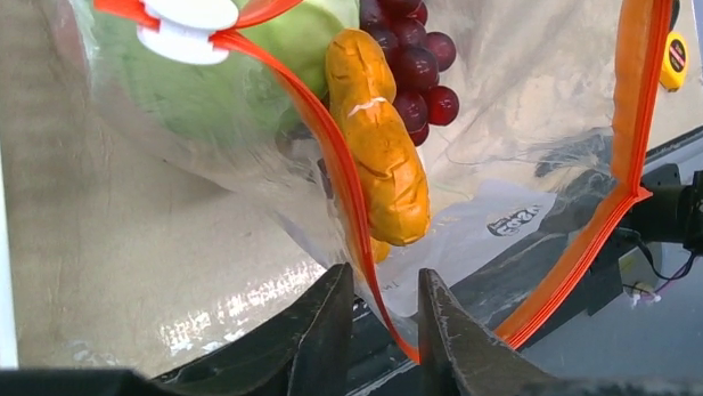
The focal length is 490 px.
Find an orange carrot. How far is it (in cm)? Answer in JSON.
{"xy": [382, 146], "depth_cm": 12.0}
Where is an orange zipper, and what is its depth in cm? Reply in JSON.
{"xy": [638, 89], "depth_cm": 15.3}
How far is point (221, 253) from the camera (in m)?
0.31
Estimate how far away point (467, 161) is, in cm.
43.4
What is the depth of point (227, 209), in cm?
31.6
